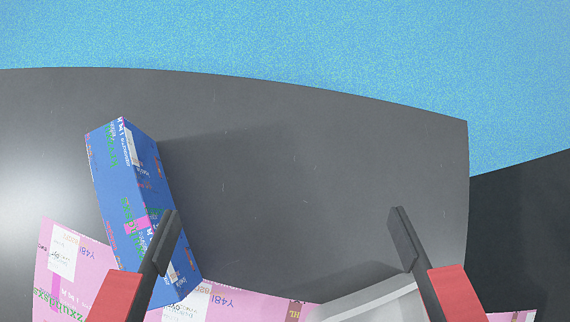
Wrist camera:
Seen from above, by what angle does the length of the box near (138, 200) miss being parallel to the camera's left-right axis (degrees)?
68
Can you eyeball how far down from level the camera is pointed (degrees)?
78
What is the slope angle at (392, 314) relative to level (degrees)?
0
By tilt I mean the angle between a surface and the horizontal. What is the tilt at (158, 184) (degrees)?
90
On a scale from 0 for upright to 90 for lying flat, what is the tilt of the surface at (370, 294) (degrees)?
0
